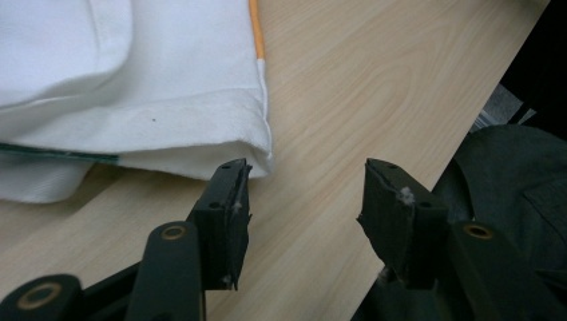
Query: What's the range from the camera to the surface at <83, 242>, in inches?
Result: Maybe 4.5 inches.
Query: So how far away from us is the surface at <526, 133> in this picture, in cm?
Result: 25.9 centimetres from the camera.
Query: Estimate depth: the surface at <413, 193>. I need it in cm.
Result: Roughly 7.6 centimetres from the viewpoint.
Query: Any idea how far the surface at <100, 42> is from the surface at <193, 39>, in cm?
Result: That's roughly 4.6 centimetres.
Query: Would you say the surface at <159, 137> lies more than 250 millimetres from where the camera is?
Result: No.
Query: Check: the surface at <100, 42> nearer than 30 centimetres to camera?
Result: Yes.
